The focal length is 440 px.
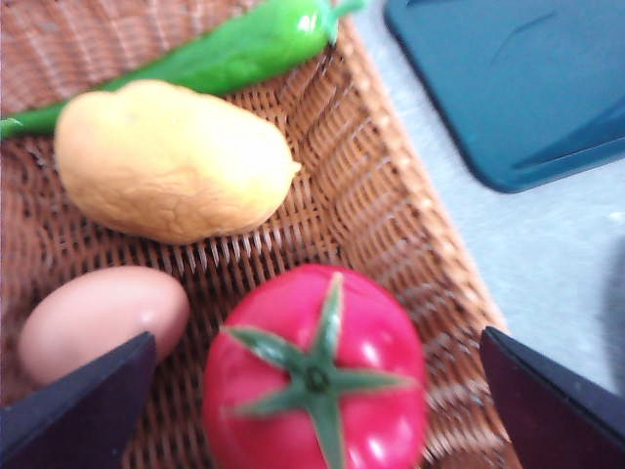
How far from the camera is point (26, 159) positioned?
0.707ft

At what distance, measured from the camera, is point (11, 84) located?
8.54 inches

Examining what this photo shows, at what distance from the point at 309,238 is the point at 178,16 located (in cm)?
13.2

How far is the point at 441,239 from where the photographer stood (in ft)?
0.584

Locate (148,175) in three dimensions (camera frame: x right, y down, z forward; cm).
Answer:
(-6.4, -2.2, 16.8)

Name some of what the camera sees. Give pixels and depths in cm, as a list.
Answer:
- tomato [318, 375]: 13.3 cm
- green pepper [233, 50]: 20.8 cm
- pale egg [103, 319]: 16.1 cm

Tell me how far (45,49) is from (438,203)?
20.2 centimetres

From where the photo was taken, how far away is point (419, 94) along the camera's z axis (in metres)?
0.288

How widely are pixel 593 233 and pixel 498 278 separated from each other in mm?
73

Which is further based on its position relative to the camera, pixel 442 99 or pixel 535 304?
pixel 442 99

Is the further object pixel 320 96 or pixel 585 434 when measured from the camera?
pixel 320 96

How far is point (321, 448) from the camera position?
0.412 ft

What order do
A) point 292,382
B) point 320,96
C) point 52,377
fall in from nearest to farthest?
point 292,382 < point 52,377 < point 320,96

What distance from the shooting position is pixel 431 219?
0.180 metres

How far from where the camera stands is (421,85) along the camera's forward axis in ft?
0.956

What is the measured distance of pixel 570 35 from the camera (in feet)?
1.075

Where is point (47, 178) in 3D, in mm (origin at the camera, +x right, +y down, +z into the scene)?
(-134, -28, 219)

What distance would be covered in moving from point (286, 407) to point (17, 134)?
0.595 ft
